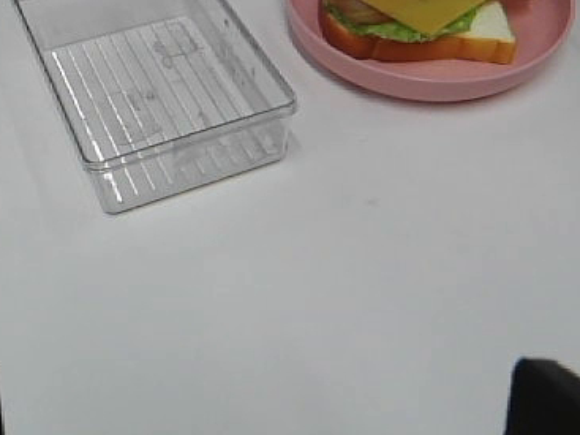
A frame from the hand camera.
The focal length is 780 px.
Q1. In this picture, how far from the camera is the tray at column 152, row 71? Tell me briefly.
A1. About 21.9 inches.

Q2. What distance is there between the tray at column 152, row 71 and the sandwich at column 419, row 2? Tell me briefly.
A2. 7.7 inches or so.

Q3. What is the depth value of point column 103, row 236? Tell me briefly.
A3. I'd say 17.9 inches.

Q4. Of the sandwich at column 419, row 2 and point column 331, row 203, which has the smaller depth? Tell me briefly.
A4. Going with point column 331, row 203.

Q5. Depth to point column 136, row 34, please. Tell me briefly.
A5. Point column 136, row 34 sits about 23.0 inches away.

